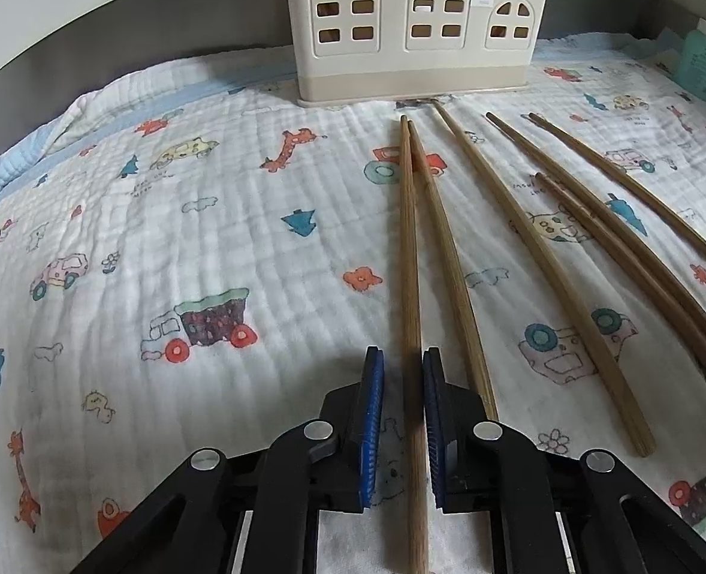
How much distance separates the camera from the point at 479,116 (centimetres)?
21.5 cm
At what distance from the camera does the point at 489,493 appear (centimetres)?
6.3 cm
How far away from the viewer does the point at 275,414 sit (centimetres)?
12.2 cm
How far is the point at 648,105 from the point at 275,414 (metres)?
0.400 m
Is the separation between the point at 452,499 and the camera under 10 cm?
Yes
